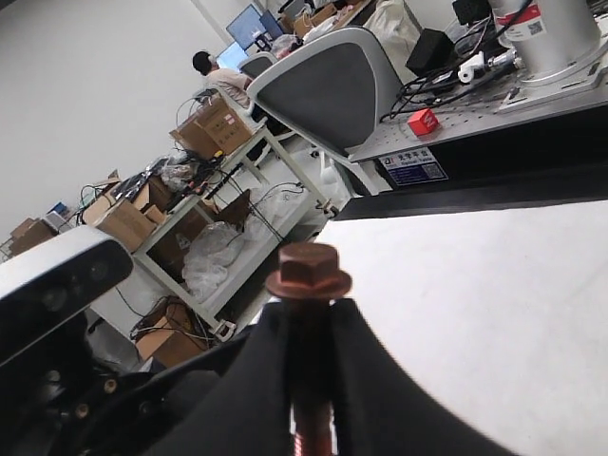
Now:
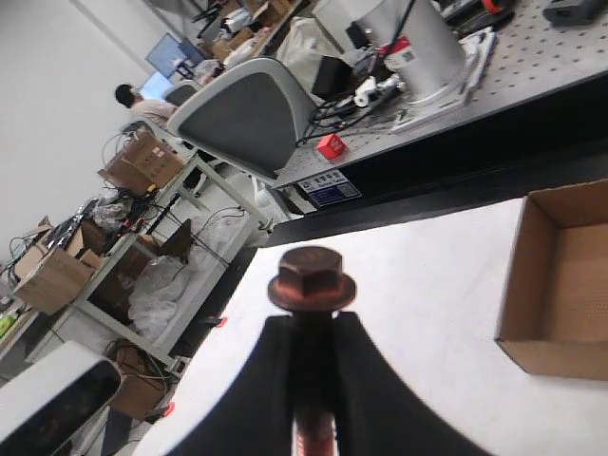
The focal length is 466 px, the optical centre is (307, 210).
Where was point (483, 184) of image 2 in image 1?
[607, 177]
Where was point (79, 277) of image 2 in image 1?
[141, 230]
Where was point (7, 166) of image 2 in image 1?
[86, 117]
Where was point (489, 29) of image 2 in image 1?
out of view
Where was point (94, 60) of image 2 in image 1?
[178, 24]
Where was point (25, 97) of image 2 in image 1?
[110, 53]
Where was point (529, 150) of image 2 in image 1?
out of view
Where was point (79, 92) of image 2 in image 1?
[160, 54]
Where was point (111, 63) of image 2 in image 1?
[193, 28]
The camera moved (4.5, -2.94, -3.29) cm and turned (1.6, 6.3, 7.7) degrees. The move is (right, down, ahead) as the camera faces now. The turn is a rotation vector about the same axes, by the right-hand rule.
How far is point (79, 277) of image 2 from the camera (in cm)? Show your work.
In image 1: (141, 230)
Lens distortion: small
Corrected for the turn = (141, 230) rotated by (-1.6, -6.3, -7.7) degrees = (86, 271)
Disparity in x = 86 - 79 = 7 px, too small to triangulate
Estimated depth: about 202.8 cm
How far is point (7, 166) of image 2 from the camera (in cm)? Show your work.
In image 1: (86, 117)
Lens distortion: small
Corrected for the turn = (86, 117) rotated by (-1.6, -6.3, -7.7) degrees = (10, 161)
Disparity in y = 161 - 166 = -5 px, too small to triangulate
Estimated depth: about 330.1 cm
